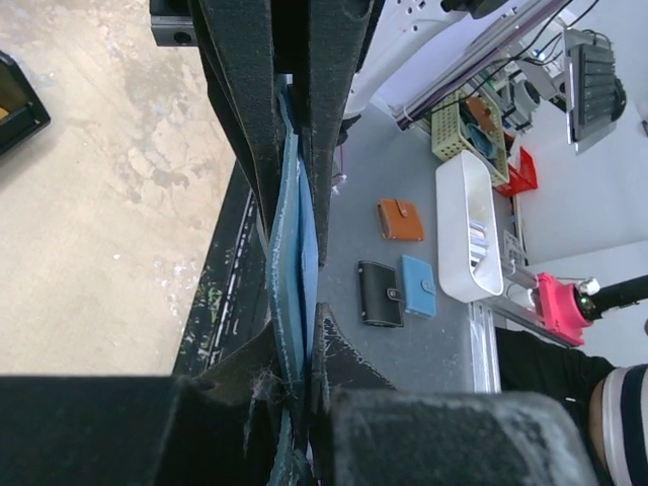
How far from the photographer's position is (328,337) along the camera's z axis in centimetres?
10.5

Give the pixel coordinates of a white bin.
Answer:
[468, 228]

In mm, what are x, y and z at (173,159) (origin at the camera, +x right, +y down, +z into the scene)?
(-210, -118, 530)

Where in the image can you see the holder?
(292, 253)

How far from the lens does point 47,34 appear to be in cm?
48.4

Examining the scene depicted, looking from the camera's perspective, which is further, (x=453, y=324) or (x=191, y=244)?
(x=453, y=324)

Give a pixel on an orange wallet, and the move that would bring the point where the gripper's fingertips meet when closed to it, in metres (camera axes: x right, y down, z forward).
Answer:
(401, 219), offset (0.145, -0.076, 0.600)

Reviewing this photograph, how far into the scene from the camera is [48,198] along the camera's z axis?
1.375ft

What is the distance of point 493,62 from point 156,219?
0.69m

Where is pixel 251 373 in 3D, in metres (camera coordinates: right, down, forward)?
(-0.016, 0.026, 0.081)

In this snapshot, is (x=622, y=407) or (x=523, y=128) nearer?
(x=622, y=407)

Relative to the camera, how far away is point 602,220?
2.51 metres

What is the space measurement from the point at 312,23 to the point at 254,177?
0.06 metres

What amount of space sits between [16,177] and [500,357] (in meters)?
0.94

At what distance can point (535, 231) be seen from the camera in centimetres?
291.9

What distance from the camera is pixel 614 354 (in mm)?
1933

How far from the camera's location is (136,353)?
41.9 cm

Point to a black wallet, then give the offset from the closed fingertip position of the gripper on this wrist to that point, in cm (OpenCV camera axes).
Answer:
(381,294), offset (9.3, 5.3, 49.7)

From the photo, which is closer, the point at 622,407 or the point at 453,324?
the point at 453,324

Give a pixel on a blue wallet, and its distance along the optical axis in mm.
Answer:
[417, 286], 711 mm

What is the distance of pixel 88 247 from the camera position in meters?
0.43

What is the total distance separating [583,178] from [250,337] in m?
2.98
